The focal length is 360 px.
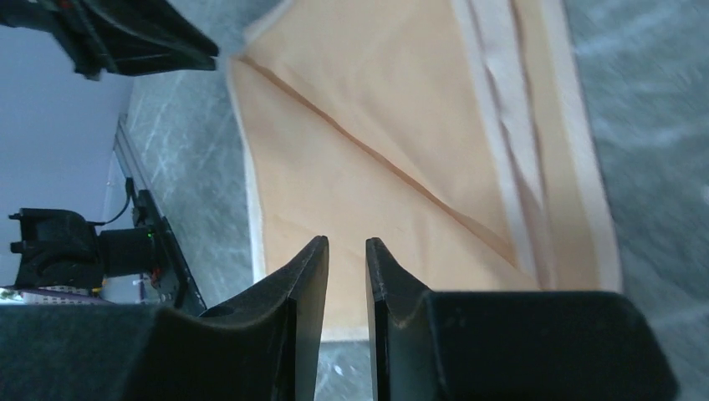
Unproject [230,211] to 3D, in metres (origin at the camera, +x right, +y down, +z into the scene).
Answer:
(-0.132, 0.013, 0.367)

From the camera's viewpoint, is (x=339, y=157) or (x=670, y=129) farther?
(x=339, y=157)

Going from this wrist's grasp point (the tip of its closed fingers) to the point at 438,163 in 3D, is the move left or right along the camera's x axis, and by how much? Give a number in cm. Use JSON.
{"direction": "right", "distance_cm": 4.8}

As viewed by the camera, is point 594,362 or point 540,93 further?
point 540,93

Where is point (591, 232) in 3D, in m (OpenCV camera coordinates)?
(0.095, 0.014, 0.149)

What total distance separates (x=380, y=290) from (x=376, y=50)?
0.602 ft

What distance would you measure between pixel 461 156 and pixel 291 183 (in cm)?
15.1

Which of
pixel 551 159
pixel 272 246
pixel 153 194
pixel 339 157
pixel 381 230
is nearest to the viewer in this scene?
pixel 551 159

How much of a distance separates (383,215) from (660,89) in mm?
144

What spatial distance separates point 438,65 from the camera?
0.198m

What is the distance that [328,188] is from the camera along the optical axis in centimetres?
26.2

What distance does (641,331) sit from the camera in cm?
3.1

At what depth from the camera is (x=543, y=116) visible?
0.530ft

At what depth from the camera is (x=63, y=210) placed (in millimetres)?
426

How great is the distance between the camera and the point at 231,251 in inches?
14.45

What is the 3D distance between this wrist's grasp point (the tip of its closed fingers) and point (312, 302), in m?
0.043

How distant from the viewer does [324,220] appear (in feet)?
0.868

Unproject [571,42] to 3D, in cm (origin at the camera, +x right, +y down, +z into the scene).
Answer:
(9.0, -6.7, 15.3)

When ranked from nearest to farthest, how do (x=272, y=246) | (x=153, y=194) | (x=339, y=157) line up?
(x=339, y=157), (x=272, y=246), (x=153, y=194)

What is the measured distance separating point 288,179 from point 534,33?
0.201 meters

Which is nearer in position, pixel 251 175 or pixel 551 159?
pixel 551 159

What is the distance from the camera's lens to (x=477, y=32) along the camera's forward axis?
0.182m

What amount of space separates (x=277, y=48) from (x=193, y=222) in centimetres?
23.9

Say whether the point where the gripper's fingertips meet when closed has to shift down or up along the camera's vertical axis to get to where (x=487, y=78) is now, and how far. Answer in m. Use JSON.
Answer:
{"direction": "up", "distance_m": 0.078}

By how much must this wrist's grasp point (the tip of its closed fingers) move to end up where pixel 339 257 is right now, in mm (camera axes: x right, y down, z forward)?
(-10, 23, 105)

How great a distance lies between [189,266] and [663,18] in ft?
1.544

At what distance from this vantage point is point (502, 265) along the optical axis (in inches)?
6.87
